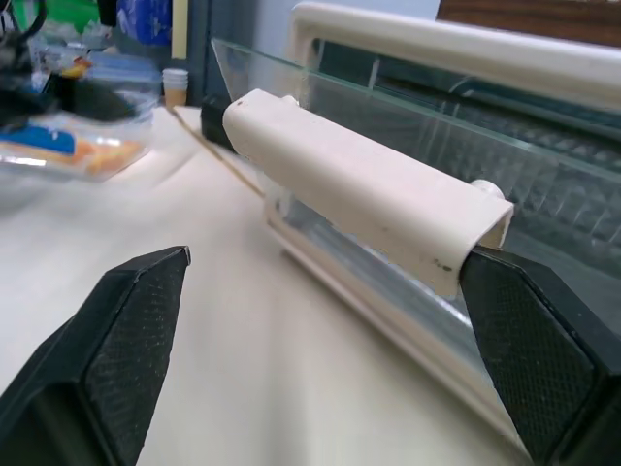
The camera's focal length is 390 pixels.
- Check whether the width of the handle at (364, 189) is under 1cm. Answer yes or no.
- no
